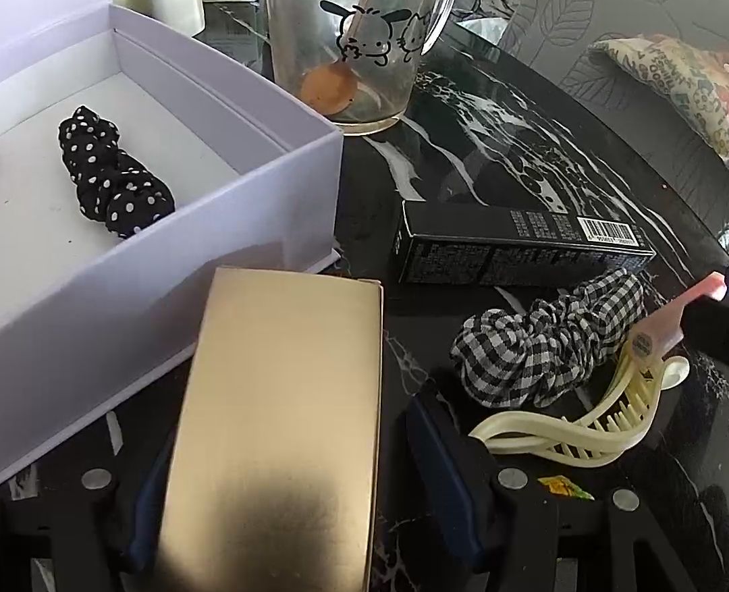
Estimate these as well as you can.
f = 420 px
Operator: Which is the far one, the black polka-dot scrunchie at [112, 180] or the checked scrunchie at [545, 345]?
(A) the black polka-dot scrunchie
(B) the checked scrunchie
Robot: (A)
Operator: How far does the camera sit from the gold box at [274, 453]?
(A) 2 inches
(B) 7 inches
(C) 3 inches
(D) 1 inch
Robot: (C)
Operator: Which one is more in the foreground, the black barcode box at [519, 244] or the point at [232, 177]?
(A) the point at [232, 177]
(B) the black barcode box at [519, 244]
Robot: (B)
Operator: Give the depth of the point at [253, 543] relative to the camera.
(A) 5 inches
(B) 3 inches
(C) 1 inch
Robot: (B)
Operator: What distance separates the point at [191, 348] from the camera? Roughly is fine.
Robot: 5 inches.
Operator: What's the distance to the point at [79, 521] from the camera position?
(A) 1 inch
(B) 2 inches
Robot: (B)
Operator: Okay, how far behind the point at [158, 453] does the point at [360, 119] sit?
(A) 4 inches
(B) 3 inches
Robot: (A)
